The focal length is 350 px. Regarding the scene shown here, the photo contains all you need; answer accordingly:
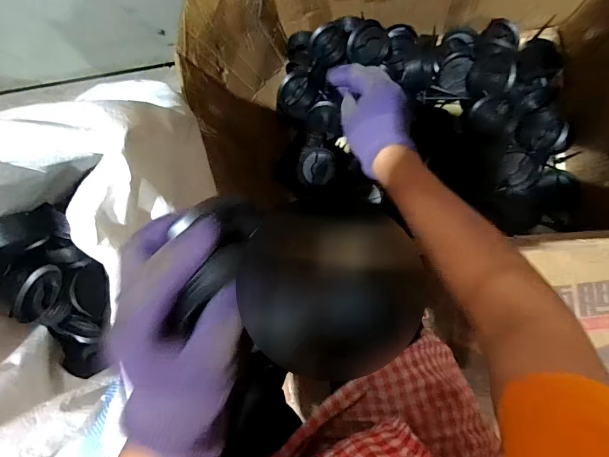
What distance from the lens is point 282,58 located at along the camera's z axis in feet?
2.418

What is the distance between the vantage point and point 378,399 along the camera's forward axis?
0.373m

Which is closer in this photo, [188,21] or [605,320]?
[188,21]

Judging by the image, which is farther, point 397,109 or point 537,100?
point 537,100

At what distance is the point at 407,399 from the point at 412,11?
0.648m

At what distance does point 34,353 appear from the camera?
0.453 m

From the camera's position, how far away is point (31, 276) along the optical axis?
45.8 centimetres

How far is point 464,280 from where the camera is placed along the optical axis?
30.3cm

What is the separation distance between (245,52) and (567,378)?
625mm

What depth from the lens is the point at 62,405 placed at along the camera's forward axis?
0.398 meters

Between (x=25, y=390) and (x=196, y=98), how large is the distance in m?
0.437

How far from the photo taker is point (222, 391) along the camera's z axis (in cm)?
20.2

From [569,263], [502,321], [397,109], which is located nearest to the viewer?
[502,321]

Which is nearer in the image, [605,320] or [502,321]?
[502,321]

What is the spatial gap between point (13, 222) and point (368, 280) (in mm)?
620

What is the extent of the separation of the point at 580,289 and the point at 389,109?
23.35 inches

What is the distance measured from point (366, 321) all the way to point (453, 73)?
0.524m

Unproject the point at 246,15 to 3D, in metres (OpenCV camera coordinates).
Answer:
(-0.096, -0.349, 0.579)

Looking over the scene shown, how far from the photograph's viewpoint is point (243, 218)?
0.218 meters

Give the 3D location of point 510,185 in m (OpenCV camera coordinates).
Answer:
(0.362, -0.076, 0.620)

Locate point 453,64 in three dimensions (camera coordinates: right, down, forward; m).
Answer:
(0.266, -0.293, 0.630)

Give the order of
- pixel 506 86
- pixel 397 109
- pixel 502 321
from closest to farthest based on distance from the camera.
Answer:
pixel 502 321 < pixel 397 109 < pixel 506 86

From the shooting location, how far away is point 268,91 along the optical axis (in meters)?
0.719
